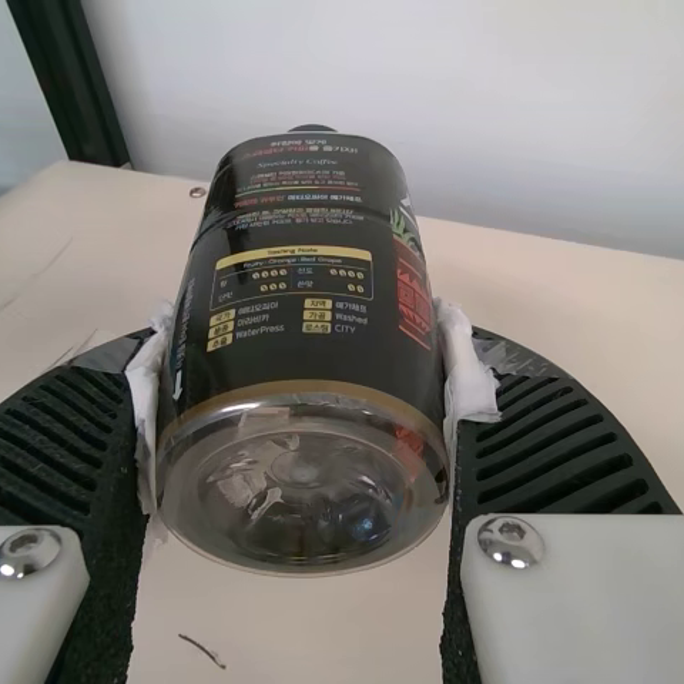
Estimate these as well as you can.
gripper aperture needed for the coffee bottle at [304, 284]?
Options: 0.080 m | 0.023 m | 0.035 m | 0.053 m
0.053 m
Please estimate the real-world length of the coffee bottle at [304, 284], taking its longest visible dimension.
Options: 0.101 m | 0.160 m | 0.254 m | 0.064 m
0.101 m
